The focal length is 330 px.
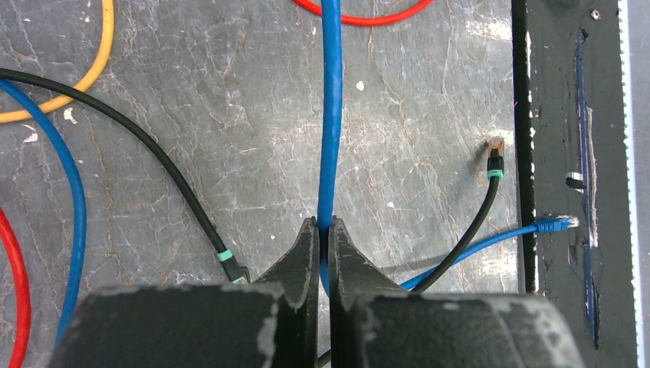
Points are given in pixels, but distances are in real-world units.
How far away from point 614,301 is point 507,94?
22.7cm

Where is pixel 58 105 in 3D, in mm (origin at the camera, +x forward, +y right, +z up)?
(208, -172, 51)

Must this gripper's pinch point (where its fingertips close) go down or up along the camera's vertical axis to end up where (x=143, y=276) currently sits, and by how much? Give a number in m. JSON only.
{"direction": "down", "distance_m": 0.043}

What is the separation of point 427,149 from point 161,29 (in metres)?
0.22

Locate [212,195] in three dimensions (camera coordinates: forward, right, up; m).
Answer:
(0.234, -0.083, -0.007)

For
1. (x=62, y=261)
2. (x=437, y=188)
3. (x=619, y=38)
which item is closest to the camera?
(x=62, y=261)

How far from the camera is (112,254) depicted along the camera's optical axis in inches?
8.53

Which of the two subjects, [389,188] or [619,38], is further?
[619,38]

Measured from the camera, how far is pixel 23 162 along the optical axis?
0.21m

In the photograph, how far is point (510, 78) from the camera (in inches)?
11.96

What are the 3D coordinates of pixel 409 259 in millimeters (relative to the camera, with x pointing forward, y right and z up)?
(271, 64, -60)

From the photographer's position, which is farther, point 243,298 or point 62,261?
point 62,261

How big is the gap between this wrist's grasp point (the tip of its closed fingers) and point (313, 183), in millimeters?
106

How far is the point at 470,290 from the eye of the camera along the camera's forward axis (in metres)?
0.28

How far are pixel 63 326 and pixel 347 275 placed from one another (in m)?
0.22

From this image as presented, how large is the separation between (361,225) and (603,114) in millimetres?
275

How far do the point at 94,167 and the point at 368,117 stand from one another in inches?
7.74

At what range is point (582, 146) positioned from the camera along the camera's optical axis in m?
0.32

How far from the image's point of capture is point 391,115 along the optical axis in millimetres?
272

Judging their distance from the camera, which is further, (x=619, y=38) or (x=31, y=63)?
(x=619, y=38)

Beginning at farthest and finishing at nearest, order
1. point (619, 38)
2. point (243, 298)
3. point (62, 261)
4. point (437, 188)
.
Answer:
point (619, 38) > point (437, 188) > point (62, 261) > point (243, 298)

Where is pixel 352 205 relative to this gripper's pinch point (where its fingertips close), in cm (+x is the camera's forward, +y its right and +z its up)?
(11.1, 2.0, 0.2)

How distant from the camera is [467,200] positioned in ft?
0.94

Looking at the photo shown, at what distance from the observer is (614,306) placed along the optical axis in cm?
31.9

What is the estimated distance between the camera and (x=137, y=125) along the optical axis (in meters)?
0.22

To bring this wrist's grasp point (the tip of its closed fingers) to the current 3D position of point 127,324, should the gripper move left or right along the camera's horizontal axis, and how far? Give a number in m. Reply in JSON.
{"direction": "left", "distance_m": 0.017}

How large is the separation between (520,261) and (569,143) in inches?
4.88
